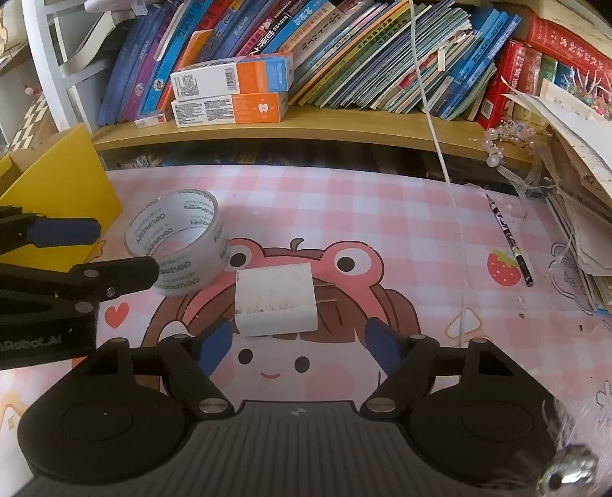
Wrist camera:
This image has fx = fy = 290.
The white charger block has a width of 2 inches.
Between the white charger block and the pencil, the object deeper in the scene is the pencil.
